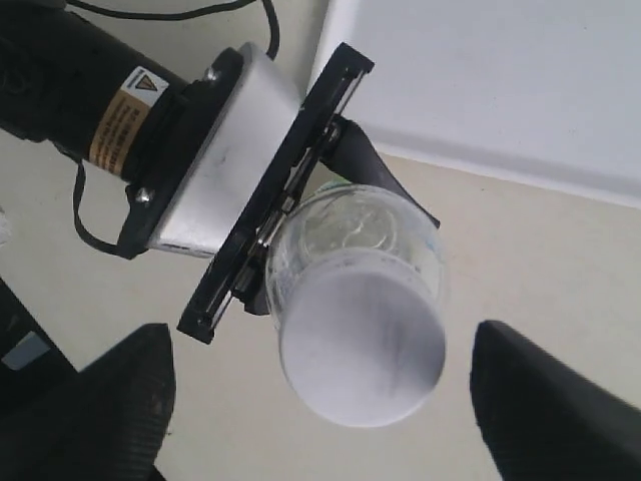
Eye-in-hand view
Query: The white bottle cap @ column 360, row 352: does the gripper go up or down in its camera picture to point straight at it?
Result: Up.
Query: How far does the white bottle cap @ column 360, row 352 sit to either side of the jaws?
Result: Right: 6 mm.
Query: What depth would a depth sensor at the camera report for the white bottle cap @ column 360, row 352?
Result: 97 mm.
